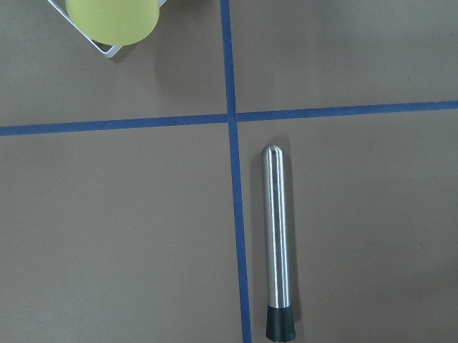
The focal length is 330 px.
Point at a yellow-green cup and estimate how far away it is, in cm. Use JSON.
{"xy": [111, 21], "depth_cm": 27.0}
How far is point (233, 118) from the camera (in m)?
0.370
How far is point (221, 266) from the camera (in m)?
0.372
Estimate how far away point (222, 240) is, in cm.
37.2
